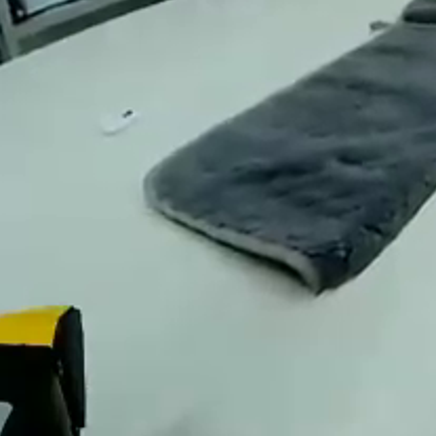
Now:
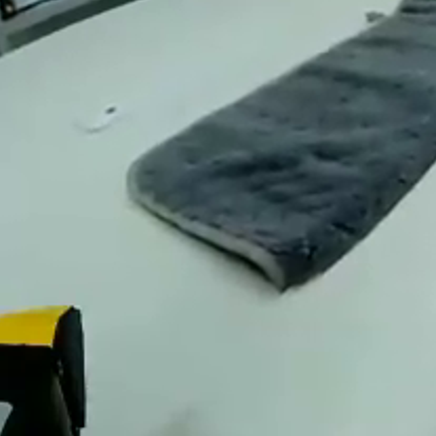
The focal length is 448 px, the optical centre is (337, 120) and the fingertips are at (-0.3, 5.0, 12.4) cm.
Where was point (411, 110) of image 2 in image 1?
[427, 116]
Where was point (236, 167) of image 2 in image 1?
[258, 173]
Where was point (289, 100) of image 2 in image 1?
[303, 107]
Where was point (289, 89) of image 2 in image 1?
[302, 96]
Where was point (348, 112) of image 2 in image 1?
[364, 118]
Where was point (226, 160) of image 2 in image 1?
[246, 166]
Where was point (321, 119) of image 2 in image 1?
[338, 125]
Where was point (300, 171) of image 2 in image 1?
[323, 176]
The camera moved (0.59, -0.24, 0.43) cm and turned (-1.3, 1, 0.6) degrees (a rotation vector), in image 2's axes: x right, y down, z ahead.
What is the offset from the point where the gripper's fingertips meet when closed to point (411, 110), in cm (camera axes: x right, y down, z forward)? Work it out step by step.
Match in image 1: (427, 116)
Lens distortion: small
With the camera's turn undone = (427, 116) rotated by (1.3, -1, -0.6) degrees = (419, 105)
Shift in x = 419 - 411 = 8 px, too small to triangulate
Depth ≈ 30.7 cm
Right of the camera = (x - centre x) × depth / focal length = (411 - 337) × 30.7 / 448 = 5.1 cm
Down from the camera = (y - centre y) × depth / focal length = (110 - 120) × 30.7 / 448 = -0.7 cm
Offset = (right, down, depth) - fingertips = (5.1, -0.7, 30.7) - (-0.3, 5.0, 12.4) = (5.4, -5.7, 18.3) cm
Between the fingers? no
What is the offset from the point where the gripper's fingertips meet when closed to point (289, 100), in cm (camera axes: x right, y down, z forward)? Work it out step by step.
Match in image 1: (303, 107)
Lens distortion: small
With the camera's turn undone = (303, 107) rotated by (1.3, -1, -0.6) degrees = (295, 97)
Shift in x = 295 - 289 = 6 px, too small to triangulate
Depth ≈ 34.1 cm
Right of the camera = (x - centre x) × depth / focal length = (289 - 337) × 34.1 / 448 = -3.7 cm
Down from the camera = (y - centre y) × depth / focal length = (100 - 120) × 34.1 / 448 = -1.5 cm
Offset = (right, down, depth) - fingertips = (-3.7, -1.5, 34.1) - (-0.3, 5.0, 12.4) = (-3.4, -6.5, 21.7) cm
Between the fingers? no
